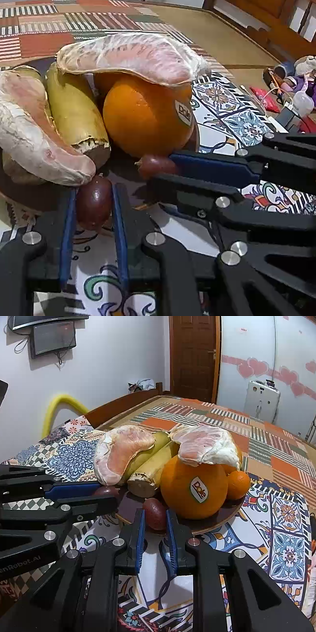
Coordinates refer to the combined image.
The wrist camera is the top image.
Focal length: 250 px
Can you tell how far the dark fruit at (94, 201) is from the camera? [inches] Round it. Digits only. 4
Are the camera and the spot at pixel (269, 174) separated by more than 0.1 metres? Yep
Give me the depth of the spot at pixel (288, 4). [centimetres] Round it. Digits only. 101
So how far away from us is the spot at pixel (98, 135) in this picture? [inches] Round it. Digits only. 6
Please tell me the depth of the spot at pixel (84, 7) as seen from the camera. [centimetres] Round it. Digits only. 94
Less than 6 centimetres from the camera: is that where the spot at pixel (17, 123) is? Nope
